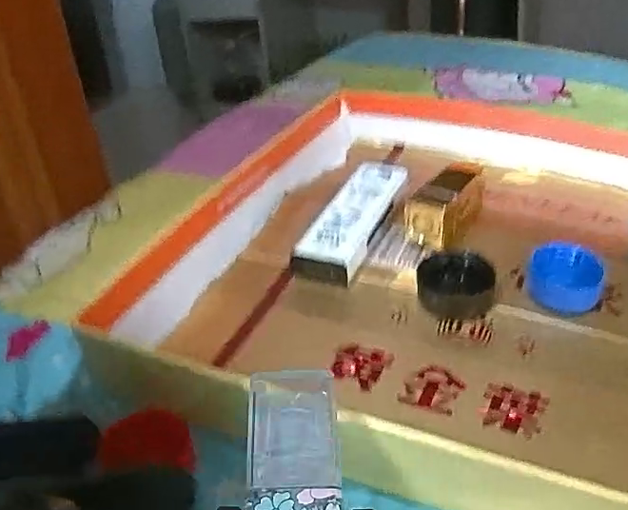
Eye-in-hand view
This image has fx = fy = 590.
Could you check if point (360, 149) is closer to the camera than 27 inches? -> Yes.
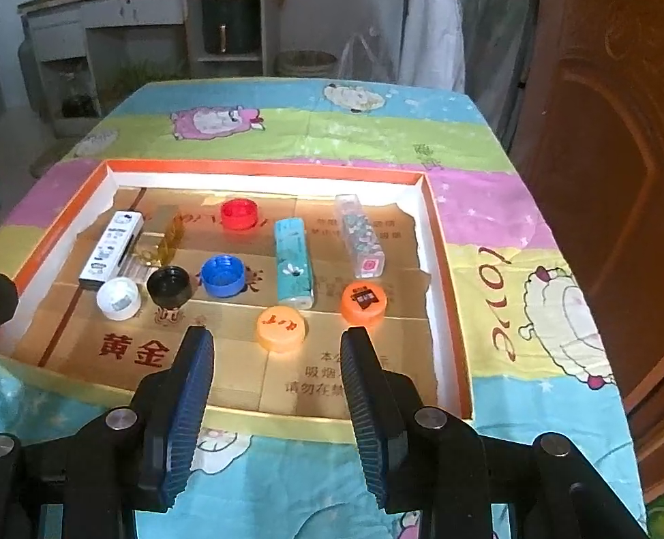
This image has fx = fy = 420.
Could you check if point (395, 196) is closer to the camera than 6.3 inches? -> No.
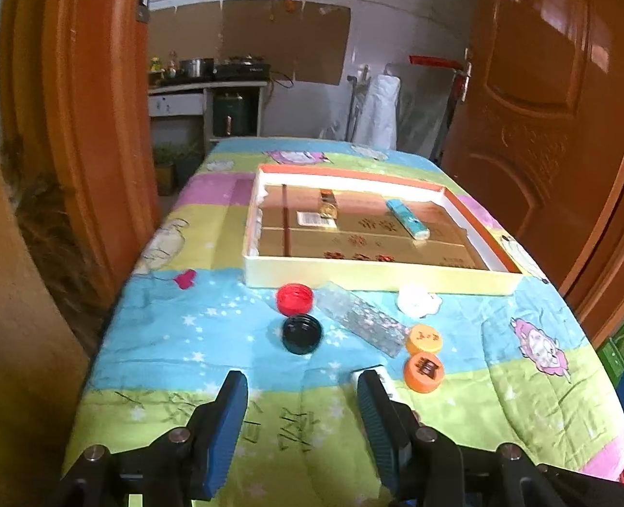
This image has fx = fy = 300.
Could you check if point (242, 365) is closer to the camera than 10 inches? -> Yes.
